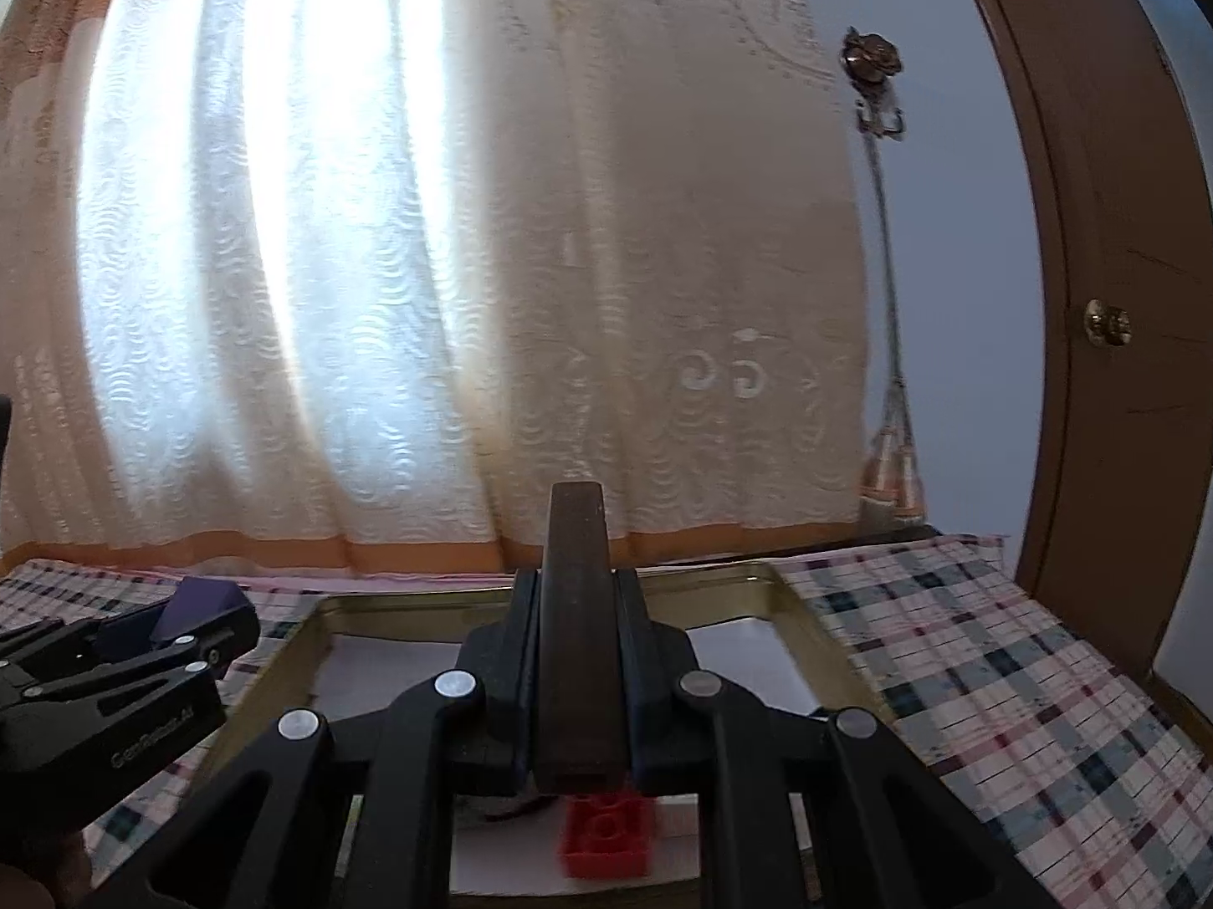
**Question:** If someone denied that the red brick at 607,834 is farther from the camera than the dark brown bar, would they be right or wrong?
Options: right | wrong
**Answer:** wrong

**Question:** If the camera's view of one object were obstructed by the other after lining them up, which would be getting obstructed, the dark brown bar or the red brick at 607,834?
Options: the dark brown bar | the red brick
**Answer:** the red brick

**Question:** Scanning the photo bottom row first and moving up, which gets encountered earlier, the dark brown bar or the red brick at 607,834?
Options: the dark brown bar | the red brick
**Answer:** the red brick

